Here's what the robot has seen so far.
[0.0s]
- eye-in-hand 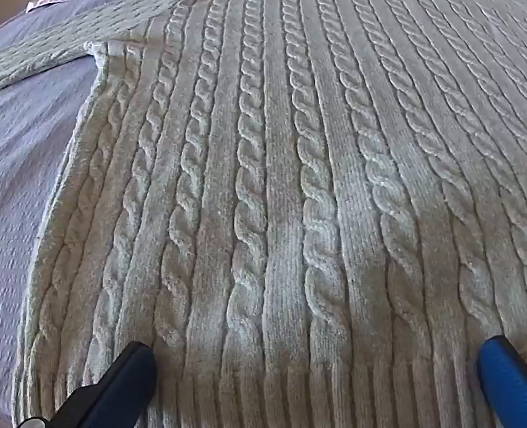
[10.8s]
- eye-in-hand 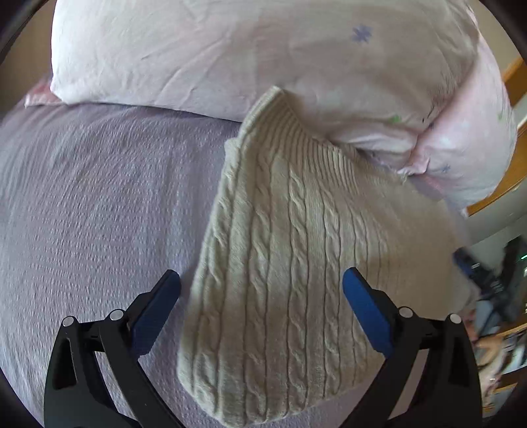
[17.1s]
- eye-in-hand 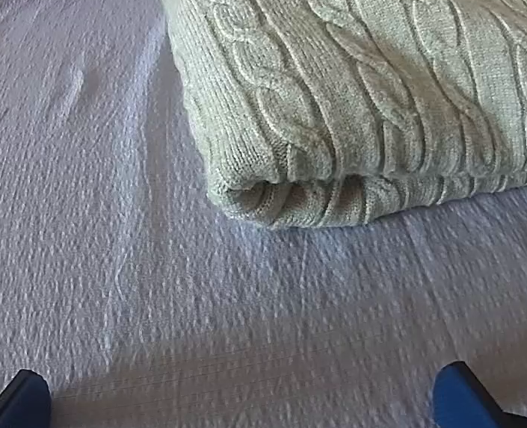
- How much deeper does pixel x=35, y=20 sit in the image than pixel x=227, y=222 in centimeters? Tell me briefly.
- Behind pixel x=227, y=222, at a greater camera distance, sits pixel x=35, y=20, by 8.6 cm.
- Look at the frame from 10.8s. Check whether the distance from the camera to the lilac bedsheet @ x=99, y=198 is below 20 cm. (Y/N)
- Y
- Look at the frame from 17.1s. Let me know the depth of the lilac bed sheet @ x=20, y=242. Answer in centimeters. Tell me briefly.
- The estimated depth of the lilac bed sheet @ x=20, y=242 from the camera is 14.8 cm.
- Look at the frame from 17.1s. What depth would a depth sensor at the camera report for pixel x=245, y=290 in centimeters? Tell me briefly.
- The distance from the camera to pixel x=245, y=290 is 13.9 cm.
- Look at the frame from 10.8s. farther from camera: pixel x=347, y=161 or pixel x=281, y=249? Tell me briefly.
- Of the pair pixel x=347, y=161 and pixel x=281, y=249, the one farther out is pixel x=347, y=161.
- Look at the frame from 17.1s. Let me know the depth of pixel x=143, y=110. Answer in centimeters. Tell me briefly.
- From where the picture was taken, pixel x=143, y=110 is about 18.9 cm away.
